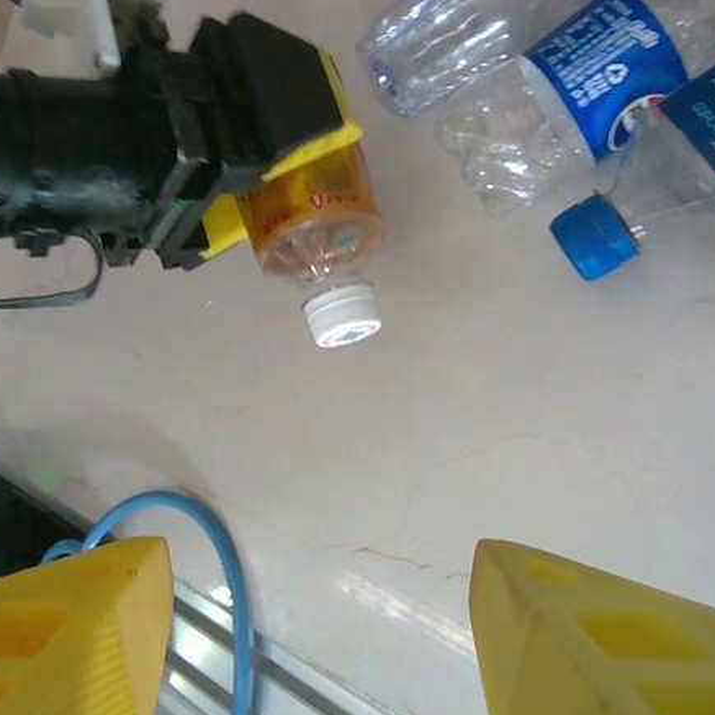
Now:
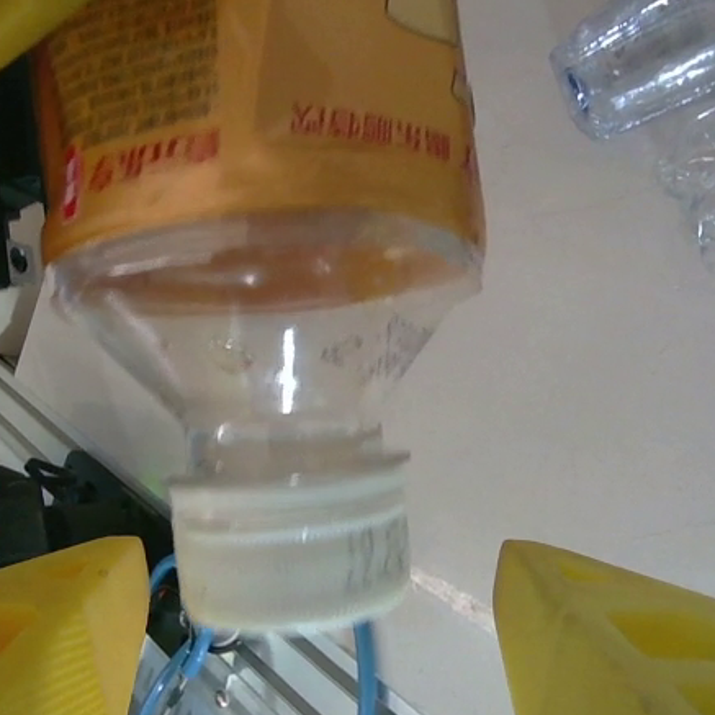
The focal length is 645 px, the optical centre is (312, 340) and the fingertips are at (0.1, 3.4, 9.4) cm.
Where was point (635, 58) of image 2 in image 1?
[425, 44]
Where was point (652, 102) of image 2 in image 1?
[442, 81]
